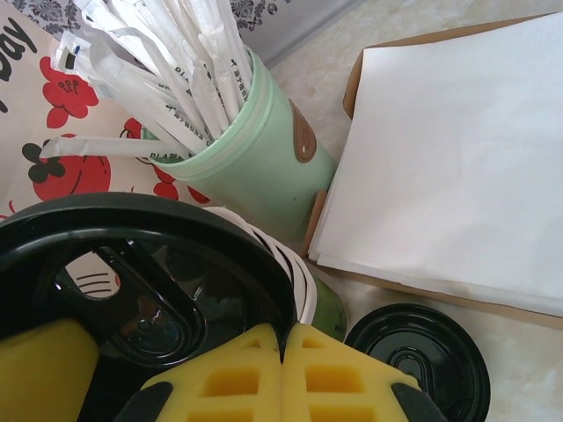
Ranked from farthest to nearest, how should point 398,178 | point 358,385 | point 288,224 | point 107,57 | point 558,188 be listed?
point 288,224
point 398,178
point 558,188
point 107,57
point 358,385

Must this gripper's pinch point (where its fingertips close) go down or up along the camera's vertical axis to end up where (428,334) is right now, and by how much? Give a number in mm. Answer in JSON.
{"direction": "down", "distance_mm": 44}

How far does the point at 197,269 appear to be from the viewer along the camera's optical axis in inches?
3.91

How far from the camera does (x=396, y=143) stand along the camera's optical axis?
27.9 centimetres

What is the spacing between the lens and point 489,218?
0.746 feet

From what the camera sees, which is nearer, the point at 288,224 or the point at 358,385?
the point at 358,385

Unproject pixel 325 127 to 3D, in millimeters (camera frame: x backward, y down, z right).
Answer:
(-380, -96, 49)

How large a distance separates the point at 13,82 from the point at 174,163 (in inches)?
4.10

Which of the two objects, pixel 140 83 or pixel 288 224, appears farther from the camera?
pixel 288 224

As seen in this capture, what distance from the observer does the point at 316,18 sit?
47.1 centimetres

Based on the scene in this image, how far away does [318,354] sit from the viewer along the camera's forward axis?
7.4 centimetres

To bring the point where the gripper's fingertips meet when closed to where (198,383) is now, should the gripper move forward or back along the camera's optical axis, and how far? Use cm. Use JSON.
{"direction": "back", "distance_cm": 2.9}

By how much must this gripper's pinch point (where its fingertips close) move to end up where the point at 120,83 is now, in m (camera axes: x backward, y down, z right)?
(-0.075, -0.100, -0.080)

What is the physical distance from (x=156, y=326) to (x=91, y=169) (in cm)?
17.1

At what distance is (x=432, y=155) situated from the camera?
262 millimetres

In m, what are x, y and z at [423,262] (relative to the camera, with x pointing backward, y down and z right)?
(-0.236, 0.033, 0.097)

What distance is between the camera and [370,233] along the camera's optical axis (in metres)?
0.257

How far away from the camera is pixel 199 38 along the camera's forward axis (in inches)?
7.11

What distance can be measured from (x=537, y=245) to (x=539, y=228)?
0.012 metres

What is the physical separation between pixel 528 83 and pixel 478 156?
2.48 inches

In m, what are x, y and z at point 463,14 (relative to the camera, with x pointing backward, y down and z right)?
(-0.349, -0.205, 0.185)

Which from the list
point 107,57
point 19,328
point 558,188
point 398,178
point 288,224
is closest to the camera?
point 19,328

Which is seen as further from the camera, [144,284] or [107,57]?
[107,57]

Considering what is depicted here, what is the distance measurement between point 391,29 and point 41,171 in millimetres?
375

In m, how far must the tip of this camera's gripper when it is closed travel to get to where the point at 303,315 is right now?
0.099

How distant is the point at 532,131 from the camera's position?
0.233 meters

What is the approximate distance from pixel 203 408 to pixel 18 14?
0.272 meters
